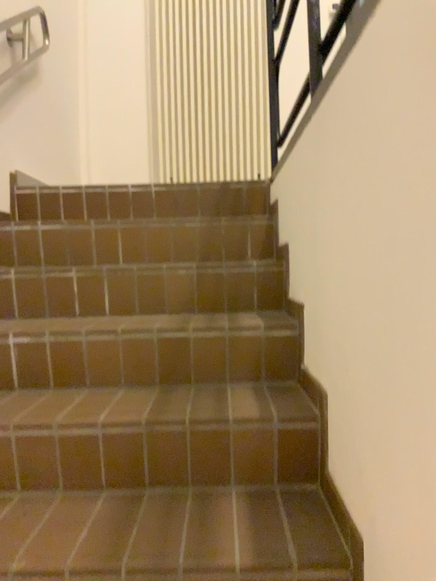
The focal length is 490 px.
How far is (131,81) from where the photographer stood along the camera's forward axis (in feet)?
11.4

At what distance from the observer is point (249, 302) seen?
5.62 ft

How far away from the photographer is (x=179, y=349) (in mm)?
1434

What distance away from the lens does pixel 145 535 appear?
3.23 ft

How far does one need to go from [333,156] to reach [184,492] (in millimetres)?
841

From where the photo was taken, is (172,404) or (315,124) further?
(172,404)

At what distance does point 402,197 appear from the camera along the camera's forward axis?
65 cm

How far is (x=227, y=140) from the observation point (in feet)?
10.8

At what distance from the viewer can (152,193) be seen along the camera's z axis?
2326 mm

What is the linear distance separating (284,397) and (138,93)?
9.12 ft

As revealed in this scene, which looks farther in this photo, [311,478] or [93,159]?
[93,159]

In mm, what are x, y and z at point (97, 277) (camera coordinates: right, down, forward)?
(-456, -28, 1867)

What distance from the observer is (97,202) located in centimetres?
230

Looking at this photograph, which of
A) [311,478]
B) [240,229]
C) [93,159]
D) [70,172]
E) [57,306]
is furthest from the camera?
[93,159]

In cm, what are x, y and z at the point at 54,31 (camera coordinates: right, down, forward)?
(-94, -146, 282)

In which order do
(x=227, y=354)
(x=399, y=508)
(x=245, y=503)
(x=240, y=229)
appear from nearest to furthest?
(x=399, y=508) < (x=245, y=503) < (x=227, y=354) < (x=240, y=229)

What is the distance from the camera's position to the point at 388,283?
70 cm

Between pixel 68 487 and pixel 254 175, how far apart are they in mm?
2553

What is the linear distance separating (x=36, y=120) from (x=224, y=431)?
201 cm

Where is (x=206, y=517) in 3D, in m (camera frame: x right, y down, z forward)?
(-0.02, 0.50, 1.04)

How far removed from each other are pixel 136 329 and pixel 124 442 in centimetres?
38

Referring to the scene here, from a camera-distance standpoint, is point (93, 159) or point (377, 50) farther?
point (93, 159)

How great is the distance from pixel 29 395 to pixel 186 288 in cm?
65
